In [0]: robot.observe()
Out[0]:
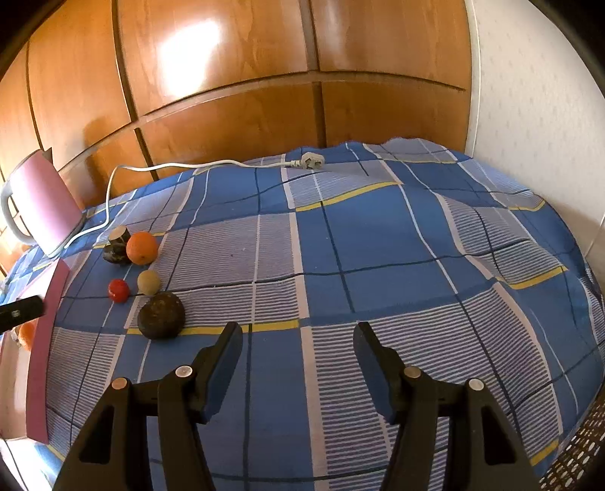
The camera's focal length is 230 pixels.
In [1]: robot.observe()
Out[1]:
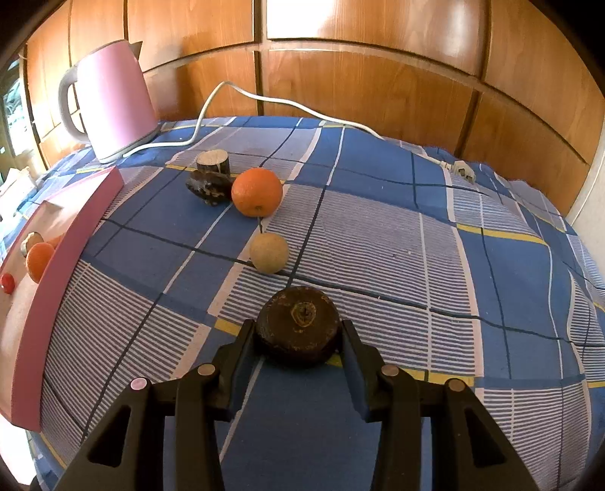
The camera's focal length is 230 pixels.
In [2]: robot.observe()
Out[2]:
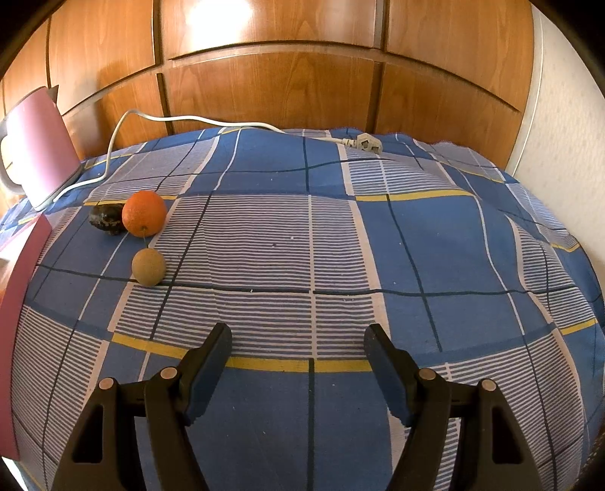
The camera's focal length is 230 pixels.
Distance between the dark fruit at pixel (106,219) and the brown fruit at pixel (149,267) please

Measured in 3D, the distance from the dark fruit at pixel (106,219) to the brown fruit at pixel (149,267) is 8.6 centimetres.

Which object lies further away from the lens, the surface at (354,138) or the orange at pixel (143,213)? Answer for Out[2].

Between the surface at (354,138) and the orange at pixel (143,213), the object deeper in the scene is the surface at (354,138).

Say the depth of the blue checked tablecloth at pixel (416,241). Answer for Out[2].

The depth of the blue checked tablecloth at pixel (416,241) is 17.4 centimetres.

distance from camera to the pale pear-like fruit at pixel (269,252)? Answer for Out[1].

The range from the camera to the pale pear-like fruit at pixel (269,252) is 14.1 centimetres.

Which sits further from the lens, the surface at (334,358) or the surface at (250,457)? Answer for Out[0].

From the camera's viewpoint, the farther of the surface at (250,457) and the surface at (334,358) is the surface at (334,358).

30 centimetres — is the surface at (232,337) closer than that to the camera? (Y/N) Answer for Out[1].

Y

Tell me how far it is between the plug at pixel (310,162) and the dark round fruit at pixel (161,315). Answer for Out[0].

Going straight from the plug at pixel (310,162) to the dark round fruit at pixel (161,315) covers 29.6 centimetres.

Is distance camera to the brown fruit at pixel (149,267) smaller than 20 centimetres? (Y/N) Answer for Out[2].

Y

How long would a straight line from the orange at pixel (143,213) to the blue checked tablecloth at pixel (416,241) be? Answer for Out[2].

The distance from the orange at pixel (143,213) to the blue checked tablecloth at pixel (416,241) is 22.2 centimetres.

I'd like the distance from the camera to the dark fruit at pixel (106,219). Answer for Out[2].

Judging by eye, the dark fruit at pixel (106,219) is 15.1 centimetres from the camera.

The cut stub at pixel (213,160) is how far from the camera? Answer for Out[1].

Relative to the camera, the cut stub at pixel (213,160) sits at a depth of 20.9 centimetres.

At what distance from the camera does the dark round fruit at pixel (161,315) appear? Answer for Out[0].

Seen from the camera, the dark round fruit at pixel (161,315) lies at a depth of 15.8 centimetres.

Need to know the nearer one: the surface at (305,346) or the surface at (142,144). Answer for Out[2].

Between the surface at (305,346) and the surface at (142,144), the lens is nearest to the surface at (305,346).

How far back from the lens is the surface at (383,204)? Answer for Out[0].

The distance from the camera to the surface at (383,204) is 24.1 centimetres.

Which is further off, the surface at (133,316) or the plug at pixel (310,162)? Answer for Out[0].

Out of the surface at (133,316) and the plug at pixel (310,162), the one further from the camera is the plug at pixel (310,162).

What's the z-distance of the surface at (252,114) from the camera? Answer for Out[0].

The surface at (252,114) sits 38.1 centimetres from the camera.

